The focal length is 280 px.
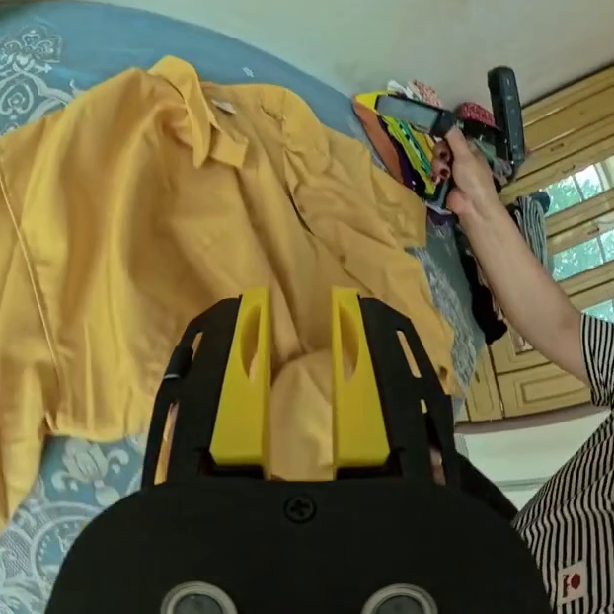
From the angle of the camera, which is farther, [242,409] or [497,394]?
[497,394]

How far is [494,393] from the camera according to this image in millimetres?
1671

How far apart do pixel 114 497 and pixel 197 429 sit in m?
0.198

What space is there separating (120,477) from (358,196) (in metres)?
0.511

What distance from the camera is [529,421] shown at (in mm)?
1486

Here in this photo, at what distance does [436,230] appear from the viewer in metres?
0.927

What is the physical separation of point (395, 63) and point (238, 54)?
0.571m

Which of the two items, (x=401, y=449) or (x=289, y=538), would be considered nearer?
(x=289, y=538)

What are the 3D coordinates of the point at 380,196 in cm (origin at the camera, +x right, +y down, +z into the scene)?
(17.3, -25.5, 60.7)

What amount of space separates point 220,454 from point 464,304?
1.059 meters

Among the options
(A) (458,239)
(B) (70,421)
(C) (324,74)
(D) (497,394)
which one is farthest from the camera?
(D) (497,394)

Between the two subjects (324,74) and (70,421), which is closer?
(70,421)

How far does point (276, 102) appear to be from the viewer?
370 mm

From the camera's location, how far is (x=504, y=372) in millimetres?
1578

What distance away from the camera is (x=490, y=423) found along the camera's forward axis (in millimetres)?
1708

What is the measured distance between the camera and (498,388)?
1644mm

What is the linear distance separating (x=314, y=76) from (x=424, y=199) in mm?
491

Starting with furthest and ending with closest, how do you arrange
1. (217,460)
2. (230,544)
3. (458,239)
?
(458,239), (217,460), (230,544)

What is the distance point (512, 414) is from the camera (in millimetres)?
1590

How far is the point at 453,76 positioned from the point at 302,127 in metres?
0.951

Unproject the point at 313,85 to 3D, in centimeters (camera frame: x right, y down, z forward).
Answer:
(2.2, -59.6, 60.8)

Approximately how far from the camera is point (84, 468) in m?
0.152

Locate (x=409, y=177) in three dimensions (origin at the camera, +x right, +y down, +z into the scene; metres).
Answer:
(0.304, -0.379, 0.737)
